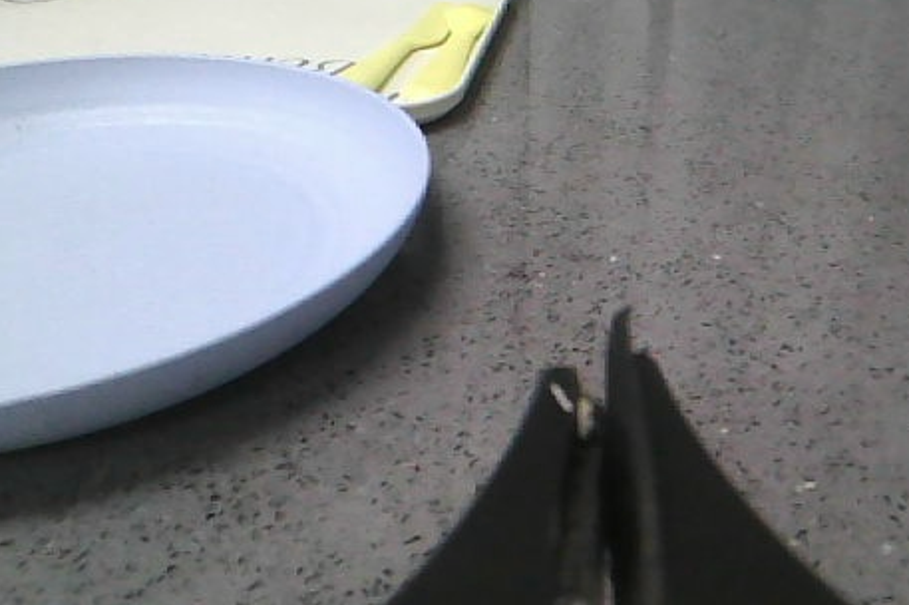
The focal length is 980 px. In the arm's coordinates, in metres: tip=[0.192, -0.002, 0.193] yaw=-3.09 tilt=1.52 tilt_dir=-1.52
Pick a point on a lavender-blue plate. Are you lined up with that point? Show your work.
Lavender-blue plate: at (132, 233)
Going straight down, the gripper lands: below the image
Gap right in the image ≈ -0.150 m
Gap up in the image ≈ 0.190 m
Image right, in the arm's axes = (cos(yaw), sin(yaw)) = (cos(-3.09), sin(-3.09)) = (-0.999, -0.052)
Image up, in the arm's axes = (-sin(yaw), cos(yaw)) = (0.052, -0.999)
Move = gap right × image right + gap up × image up = -0.150 × (-0.999, -0.052) + 0.190 × (0.052, -0.999) = (0.160, -0.182) m
New position = tip + move = (0.192, -0.002) + (0.160, -0.182) = (0.352, -0.184) m
Distance to move = √(0.160² + (-0.182)²) = 0.242 m
Lined up (within 0.02 m)? 0.242 ≥ 0.02, so no
